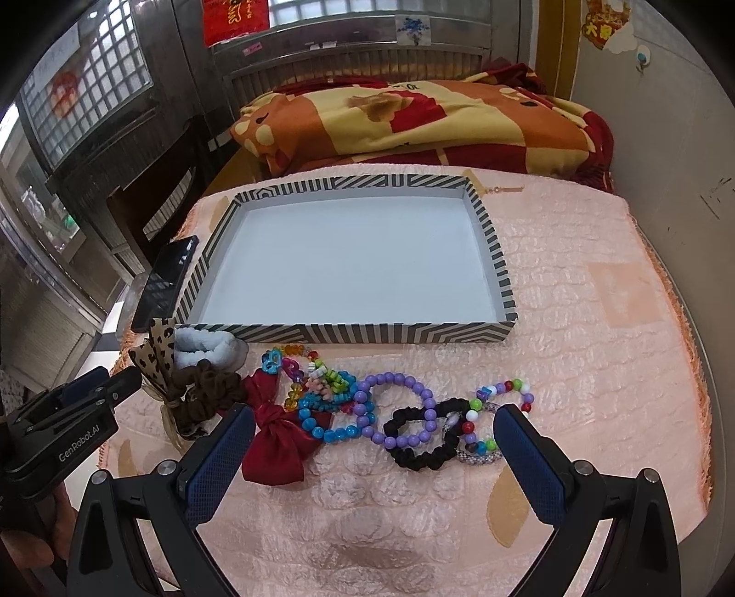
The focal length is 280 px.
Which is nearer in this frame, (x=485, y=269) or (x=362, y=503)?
(x=362, y=503)

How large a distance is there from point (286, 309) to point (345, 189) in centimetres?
19.3

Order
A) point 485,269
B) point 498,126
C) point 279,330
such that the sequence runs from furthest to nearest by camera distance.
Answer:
1. point 498,126
2. point 485,269
3. point 279,330

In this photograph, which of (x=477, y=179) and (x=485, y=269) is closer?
(x=485, y=269)

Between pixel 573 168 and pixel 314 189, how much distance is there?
44.5cm

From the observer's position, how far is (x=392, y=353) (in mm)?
246

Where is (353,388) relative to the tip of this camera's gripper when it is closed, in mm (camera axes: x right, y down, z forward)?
(-15, 13, 89)

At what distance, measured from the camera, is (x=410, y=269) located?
28.8cm

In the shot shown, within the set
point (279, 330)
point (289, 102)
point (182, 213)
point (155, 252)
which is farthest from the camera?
point (182, 213)

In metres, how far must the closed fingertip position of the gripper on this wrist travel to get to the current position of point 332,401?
0.096

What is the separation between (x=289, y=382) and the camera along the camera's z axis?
240mm

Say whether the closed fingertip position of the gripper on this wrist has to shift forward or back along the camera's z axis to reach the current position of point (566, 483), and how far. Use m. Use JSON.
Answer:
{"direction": "back", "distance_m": 0.075}

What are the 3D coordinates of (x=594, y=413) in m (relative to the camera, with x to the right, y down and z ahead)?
(0.211, 0.084, 0.195)

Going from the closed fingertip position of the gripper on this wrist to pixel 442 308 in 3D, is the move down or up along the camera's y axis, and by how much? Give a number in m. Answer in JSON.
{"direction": "up", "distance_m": 0.052}

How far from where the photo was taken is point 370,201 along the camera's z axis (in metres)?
0.348

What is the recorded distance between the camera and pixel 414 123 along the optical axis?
33.6cm

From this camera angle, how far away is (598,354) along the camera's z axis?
0.224m

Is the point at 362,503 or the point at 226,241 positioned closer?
the point at 362,503

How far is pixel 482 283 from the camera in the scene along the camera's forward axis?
27.3 cm

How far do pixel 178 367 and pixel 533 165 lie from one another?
539 mm

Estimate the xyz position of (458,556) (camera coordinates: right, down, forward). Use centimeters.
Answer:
(6.6, 17.6, 15.4)

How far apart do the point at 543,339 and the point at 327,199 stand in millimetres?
317

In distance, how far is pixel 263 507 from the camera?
18.2 centimetres

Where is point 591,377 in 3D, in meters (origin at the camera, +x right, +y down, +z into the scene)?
(0.217, 0.051, 0.214)

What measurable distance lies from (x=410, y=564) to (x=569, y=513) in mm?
172

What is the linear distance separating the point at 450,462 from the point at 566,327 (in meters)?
0.183

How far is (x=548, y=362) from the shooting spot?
0.228 metres
